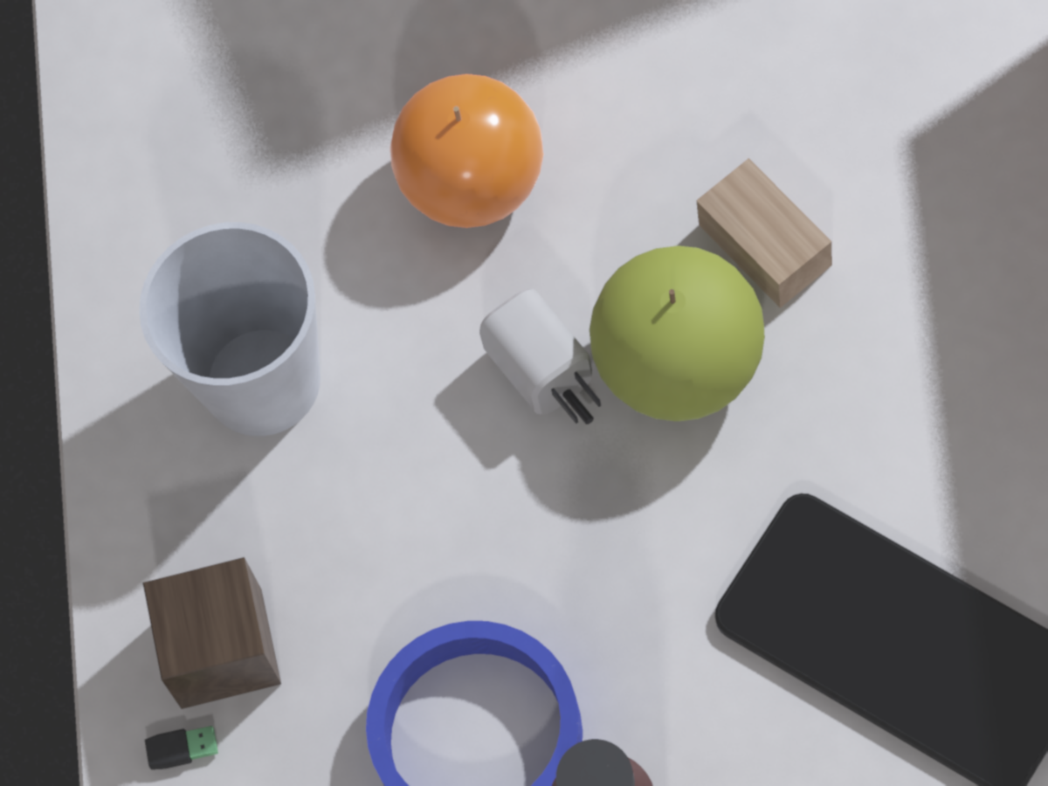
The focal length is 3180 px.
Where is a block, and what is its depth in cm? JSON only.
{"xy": [764, 232], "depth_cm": 143.1}
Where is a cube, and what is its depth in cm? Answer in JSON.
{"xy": [211, 633], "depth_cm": 136.4}
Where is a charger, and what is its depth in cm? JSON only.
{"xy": [539, 355], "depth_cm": 140.7}
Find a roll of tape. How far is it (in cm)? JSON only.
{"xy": [452, 647], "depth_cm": 138.4}
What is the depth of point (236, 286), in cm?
142.7
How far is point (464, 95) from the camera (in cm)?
143.0
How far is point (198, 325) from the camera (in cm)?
143.2
